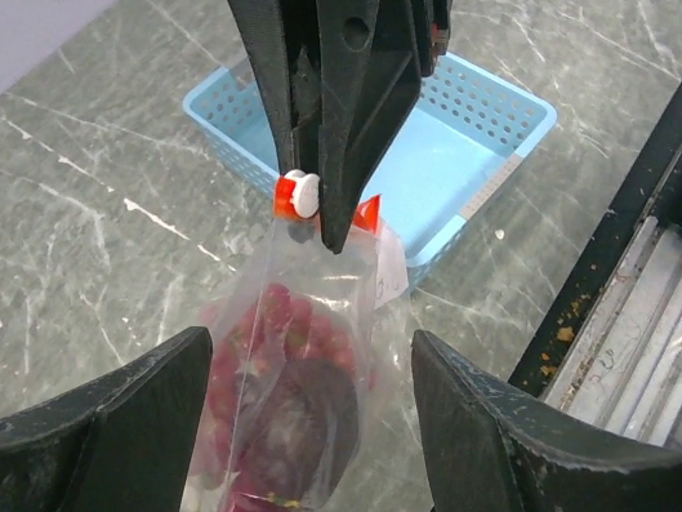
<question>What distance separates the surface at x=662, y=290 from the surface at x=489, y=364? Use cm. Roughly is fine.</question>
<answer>17 cm.</answer>
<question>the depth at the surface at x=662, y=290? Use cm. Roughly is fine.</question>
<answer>45 cm.</answer>
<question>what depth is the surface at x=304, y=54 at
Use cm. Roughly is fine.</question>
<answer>17 cm.</answer>
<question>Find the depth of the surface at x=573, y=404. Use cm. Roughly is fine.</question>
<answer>40 cm.</answer>
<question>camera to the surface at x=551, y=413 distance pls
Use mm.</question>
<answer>86 mm.</answer>
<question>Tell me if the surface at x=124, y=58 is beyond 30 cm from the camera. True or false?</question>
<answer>True.</answer>
